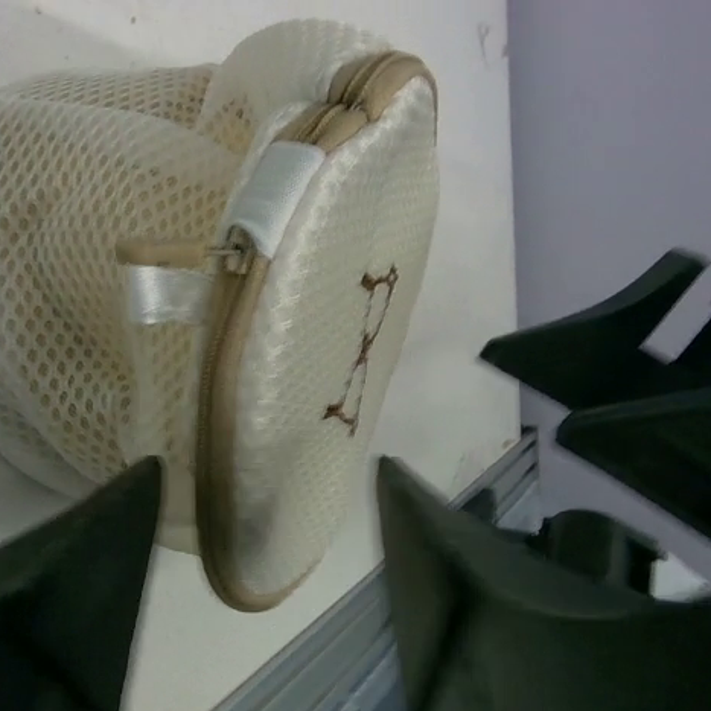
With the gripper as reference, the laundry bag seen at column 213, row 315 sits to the left.
